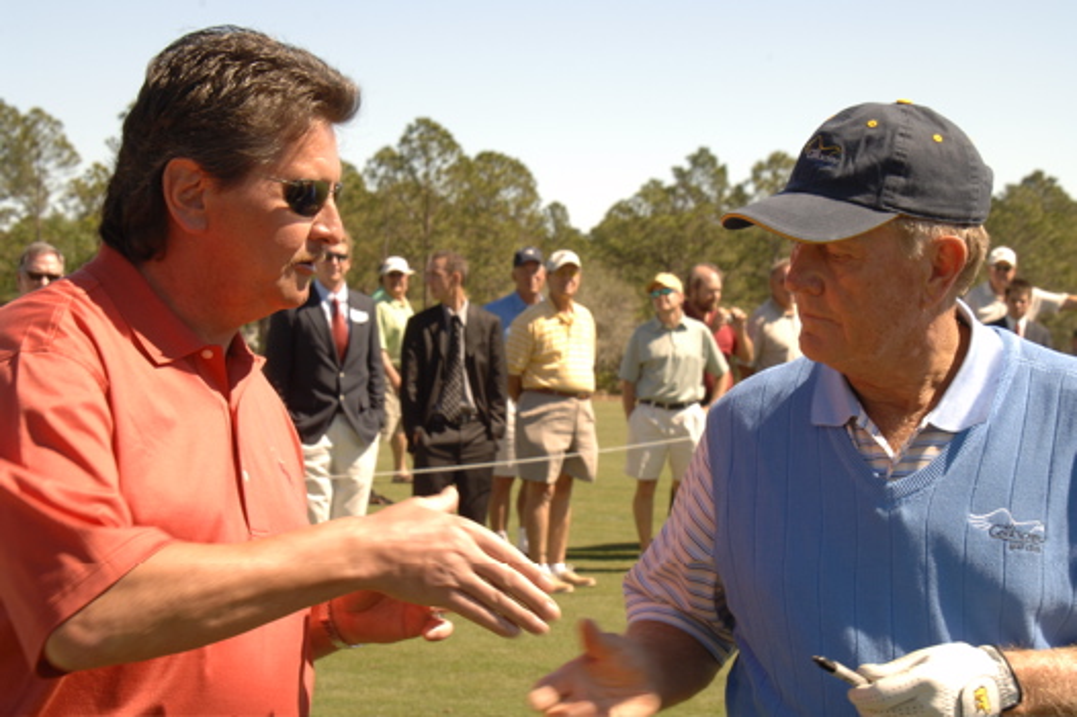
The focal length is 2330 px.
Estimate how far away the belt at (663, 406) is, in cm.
1310.0
